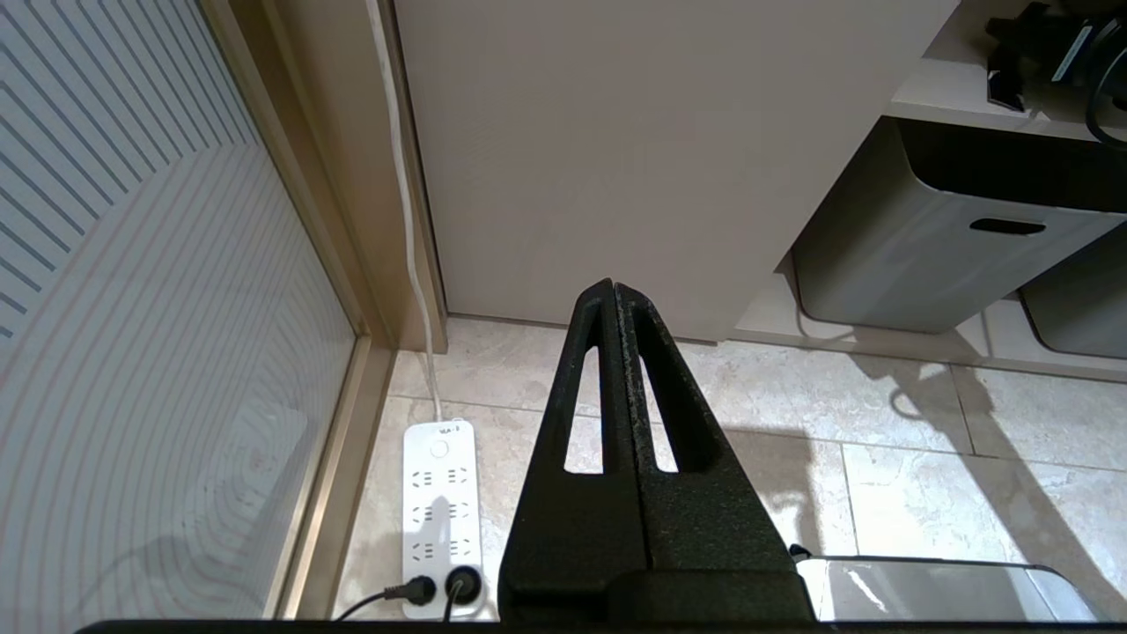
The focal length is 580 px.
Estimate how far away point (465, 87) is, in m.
0.48
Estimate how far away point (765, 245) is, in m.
0.64
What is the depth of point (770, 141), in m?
0.51
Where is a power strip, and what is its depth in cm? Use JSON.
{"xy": [440, 450], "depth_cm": 72.5}
